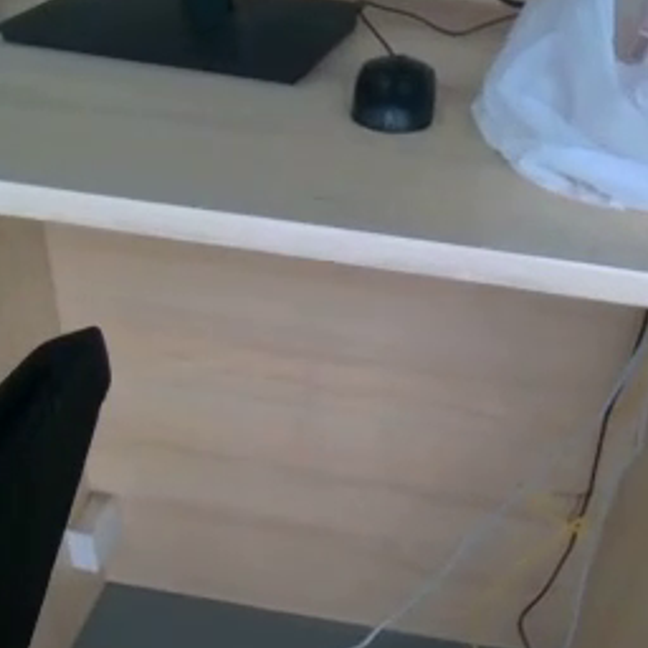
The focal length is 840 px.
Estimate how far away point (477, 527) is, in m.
1.20
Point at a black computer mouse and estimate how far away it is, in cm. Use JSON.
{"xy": [393, 94], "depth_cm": 51.5}
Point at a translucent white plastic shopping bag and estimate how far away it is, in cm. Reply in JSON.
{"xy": [636, 135], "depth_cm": 42.8}
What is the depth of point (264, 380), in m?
1.09
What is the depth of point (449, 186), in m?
0.46
